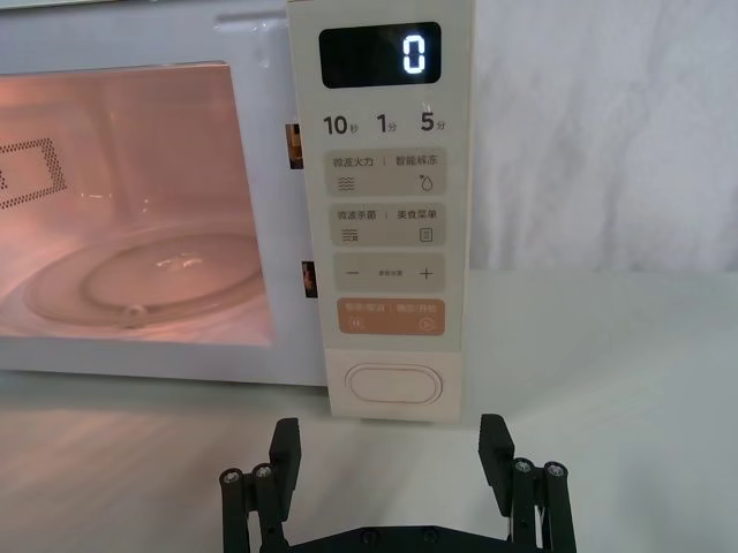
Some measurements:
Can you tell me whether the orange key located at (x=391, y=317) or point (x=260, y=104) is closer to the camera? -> Point (x=260, y=104).
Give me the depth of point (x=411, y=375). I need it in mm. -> Around 262 millimeters.
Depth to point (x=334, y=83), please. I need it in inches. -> Around 8.0 inches.
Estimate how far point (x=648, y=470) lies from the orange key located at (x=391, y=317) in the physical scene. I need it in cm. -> Around 16.9 centimeters.
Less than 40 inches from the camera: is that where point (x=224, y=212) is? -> Yes.
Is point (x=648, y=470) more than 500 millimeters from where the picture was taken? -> No.
